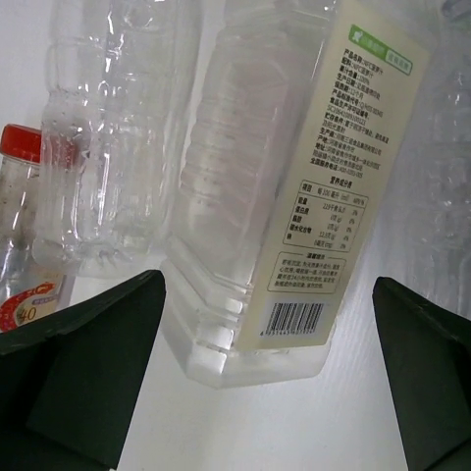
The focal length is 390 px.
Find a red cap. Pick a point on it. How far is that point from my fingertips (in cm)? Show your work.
Where the fingertips would meet: at (266, 282), depth ≈ 14.9 cm
Red cap: at (20, 139), depth ≈ 23.2 cm
Forward = object depth − fingertip depth = 23.2 − 14.9 = 8.3 cm
Right of the fingertips ≈ -15.4 cm
Down from the fingertips ≈ -7.7 cm
Straight-line distance = √(forward² + right² + down²) = √(8.3² + (-15.4)² + (-7.7)²) = 19.1 cm
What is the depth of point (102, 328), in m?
0.101
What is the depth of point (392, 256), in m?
0.229
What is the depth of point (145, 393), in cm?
28.3
